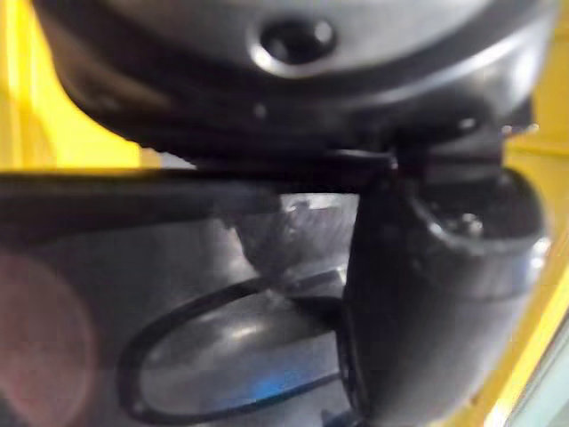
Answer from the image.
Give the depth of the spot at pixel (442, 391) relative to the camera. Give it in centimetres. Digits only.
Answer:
6.3
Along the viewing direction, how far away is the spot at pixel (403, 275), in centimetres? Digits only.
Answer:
5.6
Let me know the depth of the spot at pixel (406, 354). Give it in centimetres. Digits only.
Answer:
6.1
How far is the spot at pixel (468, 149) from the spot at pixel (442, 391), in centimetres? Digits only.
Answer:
5.5
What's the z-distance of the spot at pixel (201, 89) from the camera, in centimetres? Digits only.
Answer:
4.5
